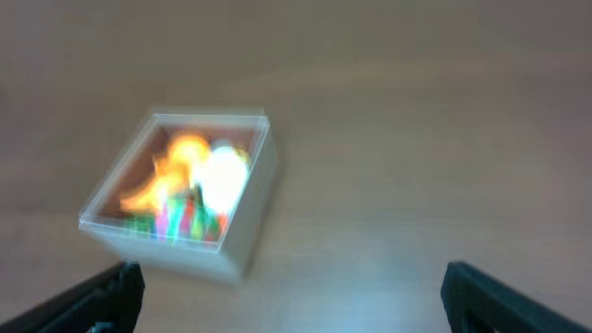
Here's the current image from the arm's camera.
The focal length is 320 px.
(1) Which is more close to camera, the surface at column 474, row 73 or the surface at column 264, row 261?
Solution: the surface at column 264, row 261
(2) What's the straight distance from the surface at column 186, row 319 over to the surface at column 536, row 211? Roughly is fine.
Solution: approx. 45 cm
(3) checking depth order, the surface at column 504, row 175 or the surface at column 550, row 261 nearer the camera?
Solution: the surface at column 550, row 261
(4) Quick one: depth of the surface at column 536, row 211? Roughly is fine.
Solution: approx. 39 cm
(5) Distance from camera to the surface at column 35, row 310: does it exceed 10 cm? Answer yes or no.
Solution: no
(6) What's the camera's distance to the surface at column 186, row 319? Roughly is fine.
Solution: approx. 38 cm
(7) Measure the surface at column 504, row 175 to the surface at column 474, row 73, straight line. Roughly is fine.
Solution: approx. 23 cm
